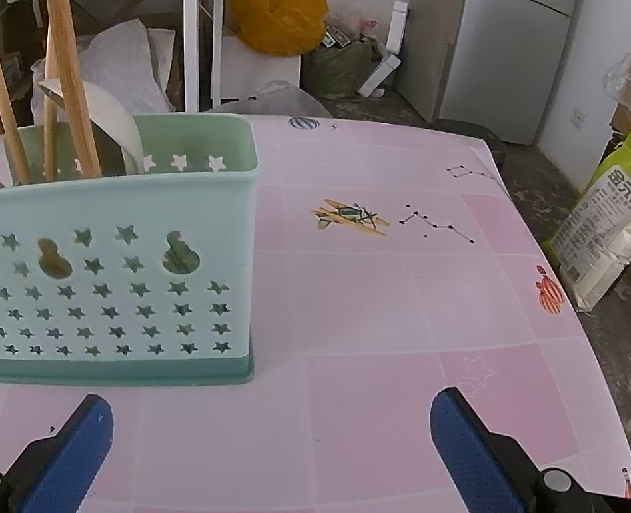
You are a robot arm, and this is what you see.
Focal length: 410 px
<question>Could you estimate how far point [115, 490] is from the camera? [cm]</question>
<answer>17.5 cm.</answer>
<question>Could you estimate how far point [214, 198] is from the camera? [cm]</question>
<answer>15.3 cm.</answer>
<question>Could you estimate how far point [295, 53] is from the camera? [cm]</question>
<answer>157.8 cm.</answer>
